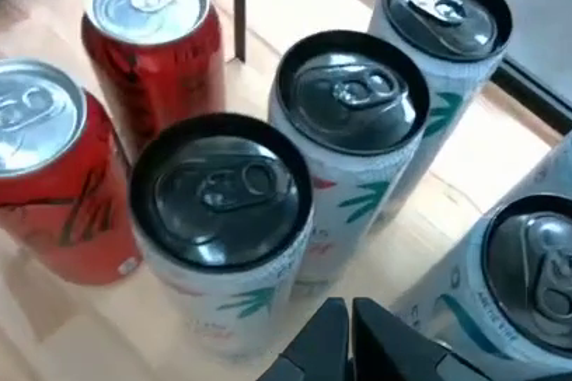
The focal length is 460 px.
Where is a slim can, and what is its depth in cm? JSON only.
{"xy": [222, 195], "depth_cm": 13.4}
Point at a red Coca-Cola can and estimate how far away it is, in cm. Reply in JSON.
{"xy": [150, 34], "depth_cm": 19.5}
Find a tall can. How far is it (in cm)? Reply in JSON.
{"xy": [23, 129], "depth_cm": 16.9}
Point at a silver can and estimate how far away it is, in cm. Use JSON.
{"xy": [449, 30], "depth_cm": 17.6}
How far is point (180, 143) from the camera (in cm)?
13.8
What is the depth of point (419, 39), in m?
0.172
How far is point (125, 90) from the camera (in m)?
0.212
